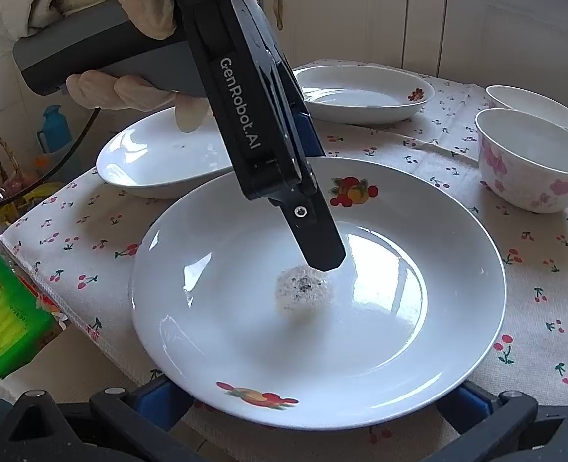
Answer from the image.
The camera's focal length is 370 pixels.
(1) What's the distance from my viewpoint to the green packet at (x=2, y=315)? No need to be exact.
Solution: about 0.48 m
(2) Tell me how far into the scene the spot at pixel (x=67, y=269) sits, measured from the camera. No need to be exact.
Solution: about 0.22 m
(3) How far does the spot at pixel (x=461, y=306) lie from the point of view of this shot? No need to be exact.
Solution: about 0.14 m
(4) what is distance of the spot at pixel (x=504, y=117) to the camera
No need to be exact.
Solution: about 0.27 m
(5) camera-to-spot at pixel (x=179, y=137) minus camera-to-spot at pixel (x=367, y=408)? No need to be exact.
Solution: about 0.25 m
